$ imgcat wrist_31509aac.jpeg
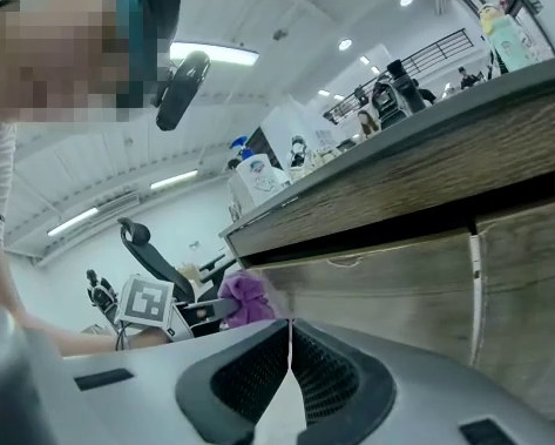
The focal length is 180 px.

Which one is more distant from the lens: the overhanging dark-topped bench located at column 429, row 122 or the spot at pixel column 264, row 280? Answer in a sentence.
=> Of the overhanging dark-topped bench located at column 429, row 122 and the spot at pixel column 264, row 280, the one sitting further away is the spot at pixel column 264, row 280.
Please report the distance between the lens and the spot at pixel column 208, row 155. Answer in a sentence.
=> Looking through the camera, the spot at pixel column 208, row 155 is about 405 centimetres away.
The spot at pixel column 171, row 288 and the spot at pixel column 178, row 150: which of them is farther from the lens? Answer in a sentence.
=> Ranking the spot at pixel column 171, row 288 and the spot at pixel column 178, row 150 by depth, the farther comes out as the spot at pixel column 178, row 150.
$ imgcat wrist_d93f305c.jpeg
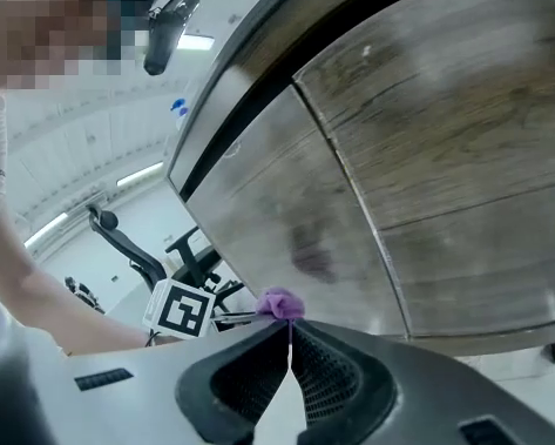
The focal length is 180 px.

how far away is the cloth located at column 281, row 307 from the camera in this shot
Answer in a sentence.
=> The depth of the cloth located at column 281, row 307 is 27 centimetres.
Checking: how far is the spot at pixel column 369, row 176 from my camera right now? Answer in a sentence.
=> Along the camera's viewing axis, the spot at pixel column 369, row 176 is 17 centimetres out.
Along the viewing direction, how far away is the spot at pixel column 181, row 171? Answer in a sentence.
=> The depth of the spot at pixel column 181, row 171 is 36 centimetres.
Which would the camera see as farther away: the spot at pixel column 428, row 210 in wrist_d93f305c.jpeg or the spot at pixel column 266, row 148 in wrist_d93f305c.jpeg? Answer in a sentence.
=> Between the spot at pixel column 428, row 210 in wrist_d93f305c.jpeg and the spot at pixel column 266, row 148 in wrist_d93f305c.jpeg, the more distant from the lens is the spot at pixel column 266, row 148 in wrist_d93f305c.jpeg.
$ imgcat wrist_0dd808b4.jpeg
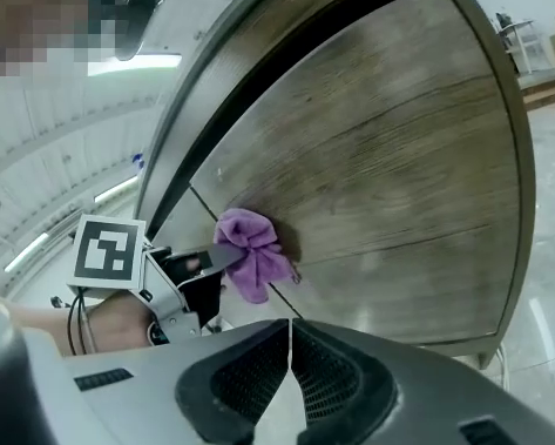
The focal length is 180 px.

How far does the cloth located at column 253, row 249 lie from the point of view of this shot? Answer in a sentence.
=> The cloth located at column 253, row 249 sits 24 centimetres from the camera.
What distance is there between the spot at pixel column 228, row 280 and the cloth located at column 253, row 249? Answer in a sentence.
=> The spot at pixel column 228, row 280 and the cloth located at column 253, row 249 sit about 20 centimetres from each other.
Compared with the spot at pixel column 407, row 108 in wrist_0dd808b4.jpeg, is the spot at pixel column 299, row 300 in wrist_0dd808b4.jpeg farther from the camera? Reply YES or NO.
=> YES
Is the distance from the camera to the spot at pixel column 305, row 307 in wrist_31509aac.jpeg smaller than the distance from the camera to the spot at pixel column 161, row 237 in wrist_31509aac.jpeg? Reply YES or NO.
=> YES
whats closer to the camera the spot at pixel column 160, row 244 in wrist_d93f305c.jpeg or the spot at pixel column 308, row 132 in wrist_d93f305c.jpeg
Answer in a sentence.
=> In the depth comparison of the spot at pixel column 160, row 244 in wrist_d93f305c.jpeg and the spot at pixel column 308, row 132 in wrist_d93f305c.jpeg, the closer one is the spot at pixel column 308, row 132 in wrist_d93f305c.jpeg.
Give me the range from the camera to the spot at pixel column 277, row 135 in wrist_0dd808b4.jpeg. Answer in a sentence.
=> Looking through the camera, the spot at pixel column 277, row 135 in wrist_0dd808b4.jpeg is about 17 centimetres away.
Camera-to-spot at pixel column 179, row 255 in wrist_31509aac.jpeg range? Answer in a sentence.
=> The camera depth at the spot at pixel column 179, row 255 in wrist_31509aac.jpeg is 448 centimetres.
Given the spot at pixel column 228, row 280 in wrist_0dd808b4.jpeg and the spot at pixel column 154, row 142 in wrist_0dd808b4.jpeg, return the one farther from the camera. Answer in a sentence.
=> Checking the spot at pixel column 228, row 280 in wrist_0dd808b4.jpeg against the spot at pixel column 154, row 142 in wrist_0dd808b4.jpeg, the farther from the camera turns out to be the spot at pixel column 228, row 280 in wrist_0dd808b4.jpeg.
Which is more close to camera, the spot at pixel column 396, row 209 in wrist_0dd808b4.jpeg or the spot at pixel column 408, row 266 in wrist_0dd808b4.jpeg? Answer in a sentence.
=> Of the spot at pixel column 396, row 209 in wrist_0dd808b4.jpeg and the spot at pixel column 408, row 266 in wrist_0dd808b4.jpeg, the lower depth value goes to the spot at pixel column 396, row 209 in wrist_0dd808b4.jpeg.
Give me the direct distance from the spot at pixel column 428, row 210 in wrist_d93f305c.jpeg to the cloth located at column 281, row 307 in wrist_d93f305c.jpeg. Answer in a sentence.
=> The spot at pixel column 428, row 210 in wrist_d93f305c.jpeg and the cloth located at column 281, row 307 in wrist_d93f305c.jpeg sit about 25 centimetres from each other.
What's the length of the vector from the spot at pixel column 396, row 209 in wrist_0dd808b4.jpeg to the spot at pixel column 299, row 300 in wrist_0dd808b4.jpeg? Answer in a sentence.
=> Taking depth into account, the spot at pixel column 396, row 209 in wrist_0dd808b4.jpeg and the spot at pixel column 299, row 300 in wrist_0dd808b4.jpeg are 24 centimetres apart.
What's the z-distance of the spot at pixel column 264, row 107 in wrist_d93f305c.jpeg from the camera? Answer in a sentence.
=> The depth of the spot at pixel column 264, row 107 in wrist_d93f305c.jpeg is 19 centimetres.
